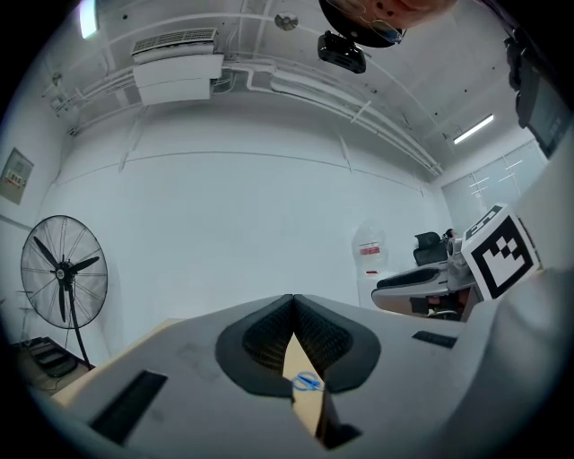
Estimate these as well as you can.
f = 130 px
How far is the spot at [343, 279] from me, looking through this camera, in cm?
approximately 114.5 cm
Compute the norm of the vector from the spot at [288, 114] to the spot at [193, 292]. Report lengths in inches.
approximately 89.1 in
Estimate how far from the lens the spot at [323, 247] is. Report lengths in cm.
approximately 115.6 cm
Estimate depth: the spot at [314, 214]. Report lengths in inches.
approximately 47.8 in
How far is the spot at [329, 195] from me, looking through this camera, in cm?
approximately 133.5 cm
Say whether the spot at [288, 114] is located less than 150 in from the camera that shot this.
yes
